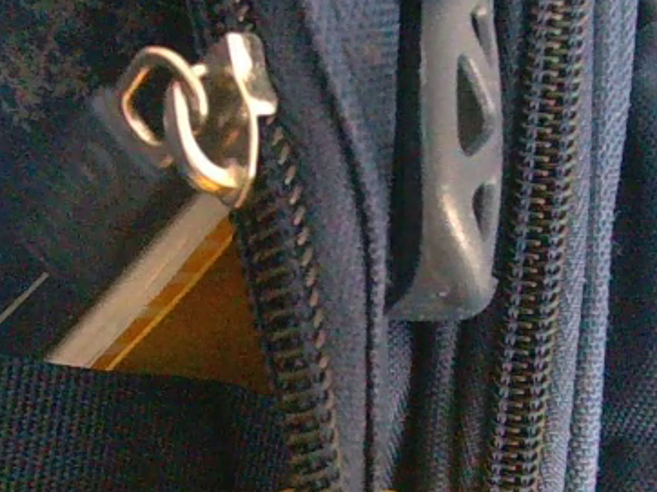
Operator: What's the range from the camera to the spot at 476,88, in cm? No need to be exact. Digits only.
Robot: 7
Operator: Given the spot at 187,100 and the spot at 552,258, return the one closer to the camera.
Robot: spot at 187,100
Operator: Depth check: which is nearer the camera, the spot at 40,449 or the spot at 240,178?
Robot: spot at 240,178
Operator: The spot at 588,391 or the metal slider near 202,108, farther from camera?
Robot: spot at 588,391
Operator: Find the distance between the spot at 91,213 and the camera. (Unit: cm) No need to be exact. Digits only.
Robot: 8
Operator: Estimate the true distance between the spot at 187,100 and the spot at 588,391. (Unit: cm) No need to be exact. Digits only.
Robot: 7
